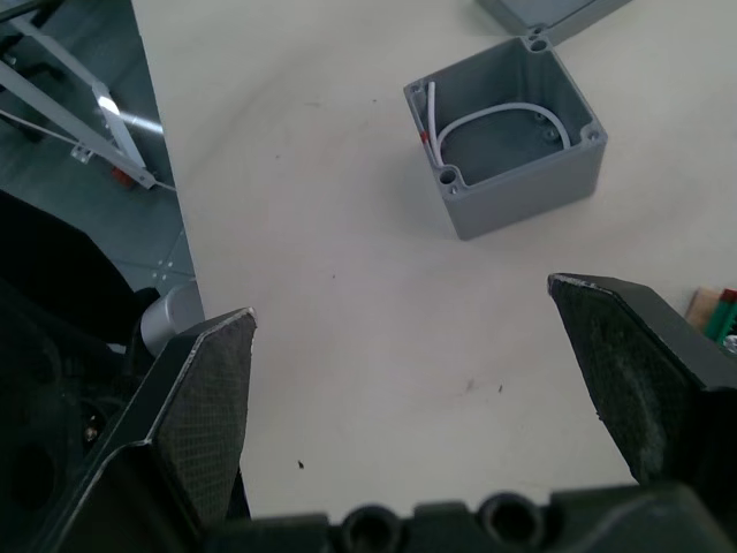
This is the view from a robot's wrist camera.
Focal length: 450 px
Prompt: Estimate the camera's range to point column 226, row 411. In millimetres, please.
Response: 82 mm

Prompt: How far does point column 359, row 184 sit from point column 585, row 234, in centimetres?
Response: 13.0 cm

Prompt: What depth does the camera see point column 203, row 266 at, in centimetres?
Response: 29.1 cm

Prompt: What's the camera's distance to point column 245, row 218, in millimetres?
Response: 297 mm

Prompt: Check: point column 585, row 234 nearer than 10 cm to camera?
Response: no

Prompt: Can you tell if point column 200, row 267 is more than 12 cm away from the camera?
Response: yes

